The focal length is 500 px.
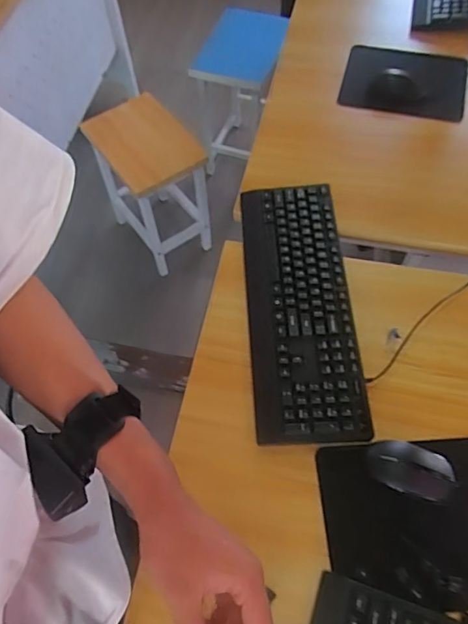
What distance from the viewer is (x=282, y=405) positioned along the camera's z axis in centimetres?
67.2

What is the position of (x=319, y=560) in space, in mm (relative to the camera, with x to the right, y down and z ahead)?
(102, 299, 595)

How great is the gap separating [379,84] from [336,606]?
88.6cm

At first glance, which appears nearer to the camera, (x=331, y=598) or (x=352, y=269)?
(x=331, y=598)

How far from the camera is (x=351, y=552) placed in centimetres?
60.2

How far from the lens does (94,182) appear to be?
5.516ft

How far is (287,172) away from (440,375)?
0.430 m

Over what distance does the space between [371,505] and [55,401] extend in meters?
0.430

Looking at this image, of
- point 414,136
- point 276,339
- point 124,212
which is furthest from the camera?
point 124,212

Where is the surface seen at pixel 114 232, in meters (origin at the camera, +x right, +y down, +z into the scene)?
(-0.429, -0.282, 1.784)

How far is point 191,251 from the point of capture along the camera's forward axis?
170.8cm

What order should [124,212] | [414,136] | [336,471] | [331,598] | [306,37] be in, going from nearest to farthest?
[331,598] < [336,471] < [414,136] < [306,37] < [124,212]

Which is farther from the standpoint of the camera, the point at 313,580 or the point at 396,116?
the point at 396,116

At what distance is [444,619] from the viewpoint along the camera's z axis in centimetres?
54.9

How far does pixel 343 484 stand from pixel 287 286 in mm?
292

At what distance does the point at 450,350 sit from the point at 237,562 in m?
0.511

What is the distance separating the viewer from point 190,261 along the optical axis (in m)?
1.736

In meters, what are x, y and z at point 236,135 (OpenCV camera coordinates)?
(0.010, -0.703, 2.016)

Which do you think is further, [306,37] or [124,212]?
[124,212]

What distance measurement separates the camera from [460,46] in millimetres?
1056

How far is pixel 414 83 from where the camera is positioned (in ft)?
3.199

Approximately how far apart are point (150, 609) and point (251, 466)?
0.678 ft

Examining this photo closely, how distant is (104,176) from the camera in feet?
5.371
